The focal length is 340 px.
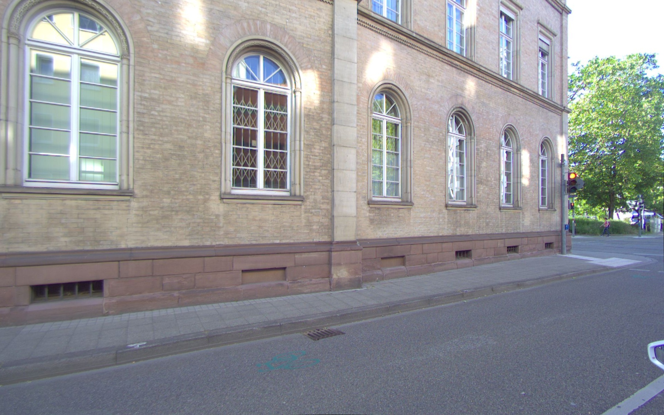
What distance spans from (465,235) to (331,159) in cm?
551

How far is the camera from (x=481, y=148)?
10.9m

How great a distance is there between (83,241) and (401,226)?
254 inches

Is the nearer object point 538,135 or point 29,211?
point 29,211

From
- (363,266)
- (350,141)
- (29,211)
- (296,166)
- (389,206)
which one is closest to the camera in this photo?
(29,211)

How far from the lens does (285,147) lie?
6746mm

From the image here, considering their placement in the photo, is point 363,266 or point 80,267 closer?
point 80,267

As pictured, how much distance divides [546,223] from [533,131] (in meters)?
3.67

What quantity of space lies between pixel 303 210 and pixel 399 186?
321 cm

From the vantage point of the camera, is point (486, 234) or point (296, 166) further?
point (486, 234)

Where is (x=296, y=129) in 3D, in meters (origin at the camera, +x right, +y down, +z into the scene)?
(-0.74, -1.51, 6.66)

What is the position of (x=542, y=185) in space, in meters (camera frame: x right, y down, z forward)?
(8.74, -1.00, 14.31)

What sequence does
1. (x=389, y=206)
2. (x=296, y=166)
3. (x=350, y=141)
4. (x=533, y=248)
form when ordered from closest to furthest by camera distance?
1. (x=296, y=166)
2. (x=350, y=141)
3. (x=389, y=206)
4. (x=533, y=248)

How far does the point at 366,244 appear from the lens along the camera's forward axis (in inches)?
304

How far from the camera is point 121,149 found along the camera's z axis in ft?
17.3

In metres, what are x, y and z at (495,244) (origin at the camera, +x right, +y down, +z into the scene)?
(5.32, 1.09, 11.24)

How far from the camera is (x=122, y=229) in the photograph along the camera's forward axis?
5.25m

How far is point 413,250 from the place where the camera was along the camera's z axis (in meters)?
8.72

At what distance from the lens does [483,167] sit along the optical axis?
36.0 feet

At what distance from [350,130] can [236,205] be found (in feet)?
9.14

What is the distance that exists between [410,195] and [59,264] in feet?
23.5

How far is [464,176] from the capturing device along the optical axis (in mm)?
10631

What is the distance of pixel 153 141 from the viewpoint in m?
5.43
